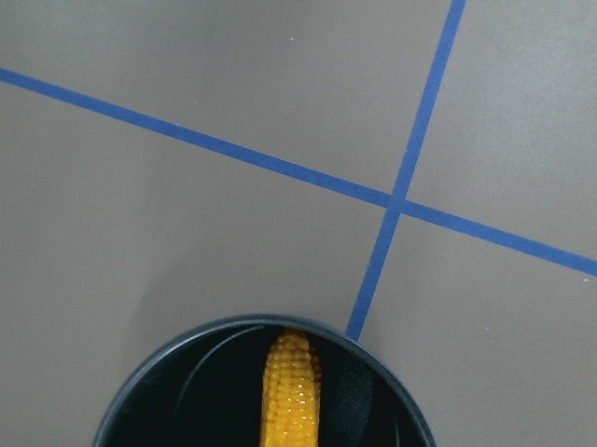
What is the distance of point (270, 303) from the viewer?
0.298m

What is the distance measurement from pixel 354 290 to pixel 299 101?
142 millimetres

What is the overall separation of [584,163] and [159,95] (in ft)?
1.012

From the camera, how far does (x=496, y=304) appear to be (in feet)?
0.941

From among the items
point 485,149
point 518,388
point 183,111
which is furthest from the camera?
point 183,111

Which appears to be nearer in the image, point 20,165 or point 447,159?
point 447,159

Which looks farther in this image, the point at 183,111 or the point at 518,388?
the point at 183,111

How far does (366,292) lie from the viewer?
0.966 feet

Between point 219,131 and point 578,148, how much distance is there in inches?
9.99

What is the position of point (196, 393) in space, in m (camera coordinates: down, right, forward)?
(0.115, -0.068, 0.287)

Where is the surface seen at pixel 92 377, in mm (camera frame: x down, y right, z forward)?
(109, -144, 300)

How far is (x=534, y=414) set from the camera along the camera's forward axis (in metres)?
0.275

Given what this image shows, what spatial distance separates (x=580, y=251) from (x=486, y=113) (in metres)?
0.114

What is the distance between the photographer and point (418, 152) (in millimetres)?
305

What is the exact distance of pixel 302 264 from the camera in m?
0.300

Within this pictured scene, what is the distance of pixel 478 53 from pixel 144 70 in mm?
250

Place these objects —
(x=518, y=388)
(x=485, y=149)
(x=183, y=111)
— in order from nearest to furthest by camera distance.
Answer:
(x=518, y=388)
(x=485, y=149)
(x=183, y=111)

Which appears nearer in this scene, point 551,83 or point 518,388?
point 518,388

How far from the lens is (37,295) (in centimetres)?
31.1

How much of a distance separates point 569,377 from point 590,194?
0.123m

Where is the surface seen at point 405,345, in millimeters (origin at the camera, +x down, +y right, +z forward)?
(82, 71, 288)

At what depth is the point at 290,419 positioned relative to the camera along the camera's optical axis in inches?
9.59

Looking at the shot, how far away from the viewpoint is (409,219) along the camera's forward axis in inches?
11.78
